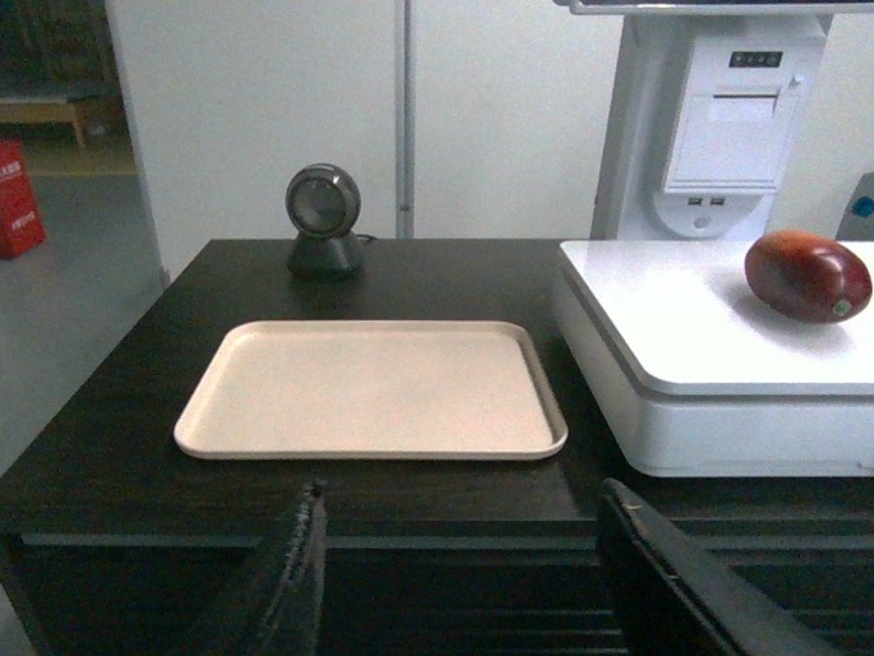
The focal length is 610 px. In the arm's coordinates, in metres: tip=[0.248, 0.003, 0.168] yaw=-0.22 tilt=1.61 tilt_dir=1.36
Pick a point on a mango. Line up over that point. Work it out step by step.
Mango: pixel (809, 275)
Spot straight below the gripper: below the image
Gap right in the image ≈ 0.271 m
Gap up in the image ≈ 0.324 m
Image right, in the arm's axes = (cos(yaw), sin(yaw)) = (cos(-0.22), sin(-0.22)) = (0.976, -0.218)
Image up, in the arm's axes = (-sin(yaw), cos(yaw)) = (0.218, 0.976)
Move = gap right × image right + gap up × image up = 0.271 × (0.976, -0.218) + 0.324 × (0.218, 0.976) = (0.335, 0.257) m
Target = tip + move = (0.248, 0.003) + (0.335, 0.257) = (0.583, 0.260) m
Distance to move = √(0.335² + 0.257²) = 0.422 m
Lined up before moving (within 0.02 m)? 0.422 ≥ 0.02, so no
